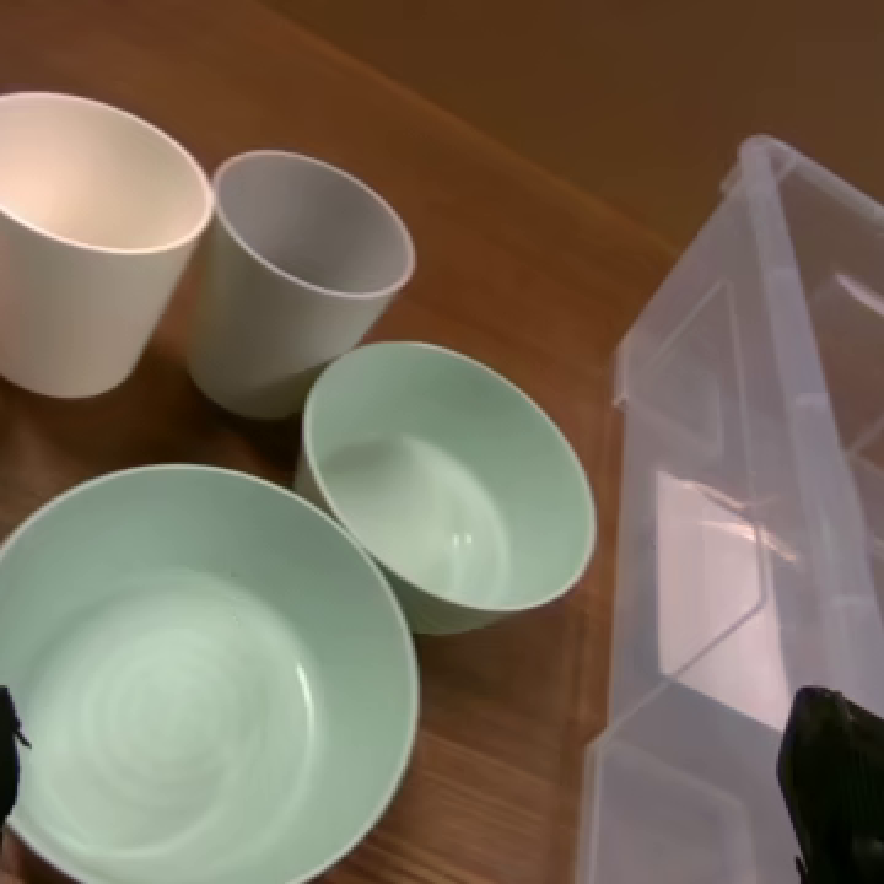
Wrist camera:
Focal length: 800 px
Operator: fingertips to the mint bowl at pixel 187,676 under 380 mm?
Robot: Yes
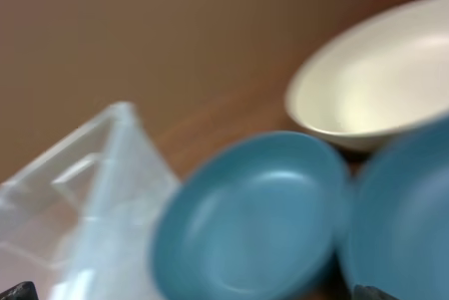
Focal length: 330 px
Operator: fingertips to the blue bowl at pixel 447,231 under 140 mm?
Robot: No
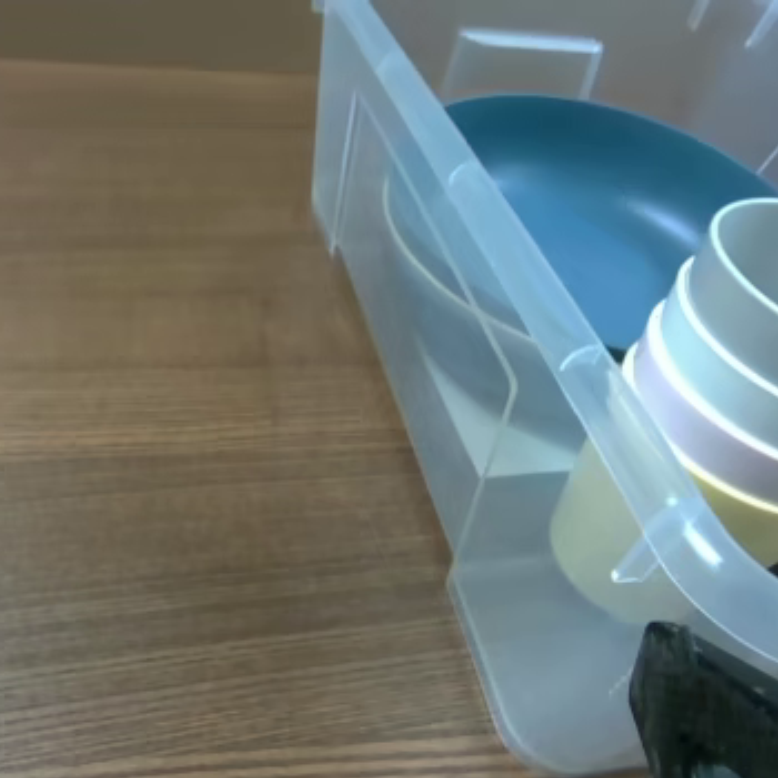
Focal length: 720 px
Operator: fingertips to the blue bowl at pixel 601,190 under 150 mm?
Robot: No
